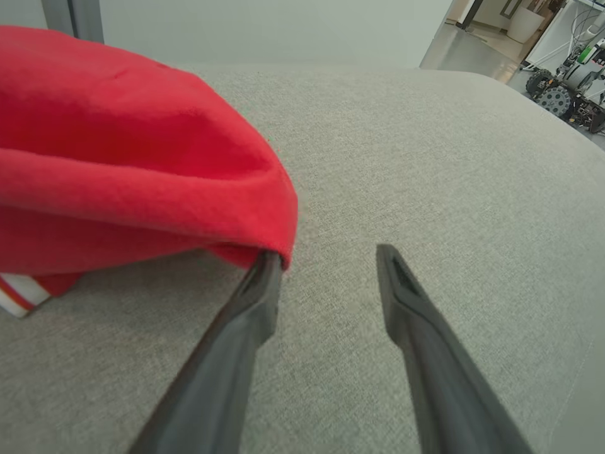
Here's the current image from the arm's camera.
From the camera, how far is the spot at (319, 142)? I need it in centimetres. 29.4
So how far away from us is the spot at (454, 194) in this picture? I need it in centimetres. 30.0
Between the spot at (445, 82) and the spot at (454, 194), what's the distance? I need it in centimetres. 35.4
